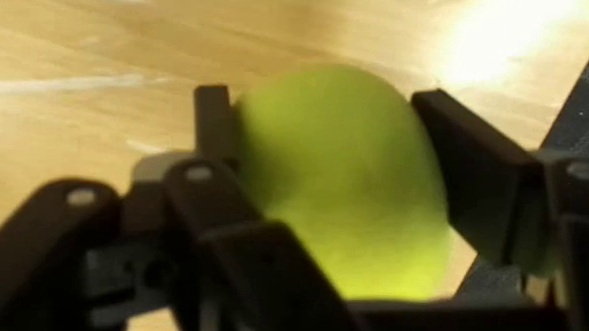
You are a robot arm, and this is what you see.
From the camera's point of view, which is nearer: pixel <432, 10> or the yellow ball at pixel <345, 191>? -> The yellow ball at pixel <345, 191>
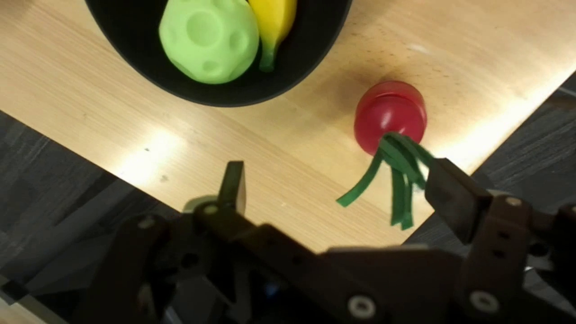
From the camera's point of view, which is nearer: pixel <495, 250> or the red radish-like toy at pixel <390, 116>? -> Pixel <495, 250>
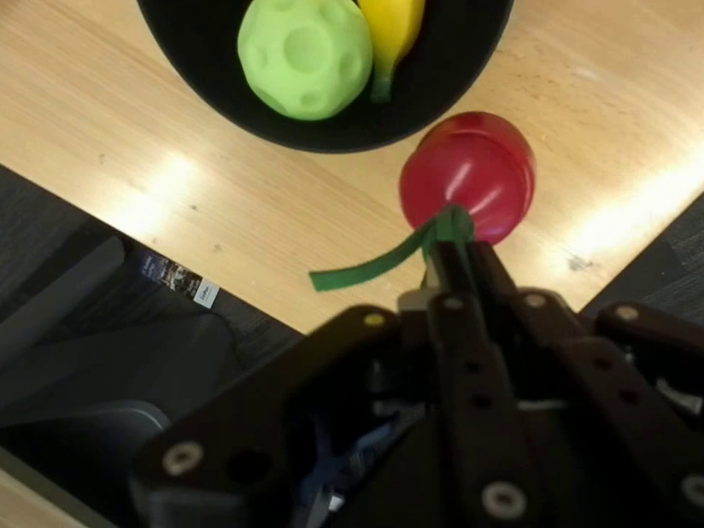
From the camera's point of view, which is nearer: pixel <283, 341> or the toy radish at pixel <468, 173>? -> The toy radish at pixel <468, 173>
